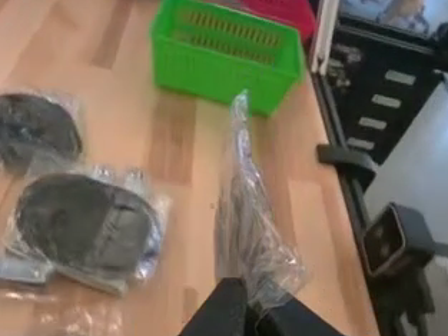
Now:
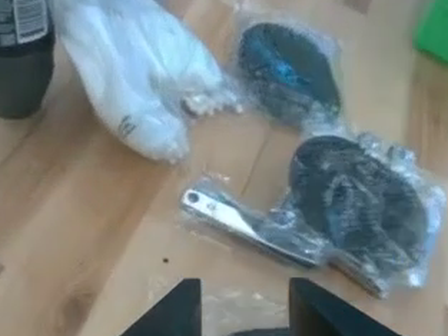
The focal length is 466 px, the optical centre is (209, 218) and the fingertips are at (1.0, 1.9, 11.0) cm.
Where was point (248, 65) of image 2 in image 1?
out of view
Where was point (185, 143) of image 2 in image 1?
out of view
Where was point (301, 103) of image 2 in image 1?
[36, 154]
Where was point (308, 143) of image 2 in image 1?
[32, 185]
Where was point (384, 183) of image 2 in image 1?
[109, 202]
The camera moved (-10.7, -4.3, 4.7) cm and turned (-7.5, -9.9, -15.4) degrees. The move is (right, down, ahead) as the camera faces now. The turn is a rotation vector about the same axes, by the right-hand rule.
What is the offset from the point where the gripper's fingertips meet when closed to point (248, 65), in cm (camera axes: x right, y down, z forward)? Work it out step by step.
In image 1: out of view, so can't triangulate
Depth ≈ 32.7 cm
Right of the camera ≈ 2.8 cm
Down from the camera ≈ -10.9 cm
Offset = (right, down, depth) - fingertips = (2.8, -10.9, 32.7) - (1.0, 1.9, 11.0) = (1.8, -12.8, 21.7) cm
Would the fingertips close on that exact spot? no
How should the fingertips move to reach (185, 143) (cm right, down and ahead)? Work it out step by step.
In image 1: out of view, so can't triangulate
Depth ≈ 26.0 cm
Right of the camera = (x - centre x) * depth / focal length = (185 - 209) * 26.0 / 466 = -1.3 cm
Down from the camera = (y - centre y) * depth / focal length = (143 - 218) * 26.0 / 466 = -4.2 cm
Offset = (right, down, depth) - fingertips = (-1.3, -4.2, 26.0) - (1.0, 1.9, 11.0) = (-2.3, -6.1, 15.0) cm
Would the fingertips close on that exact spot? no
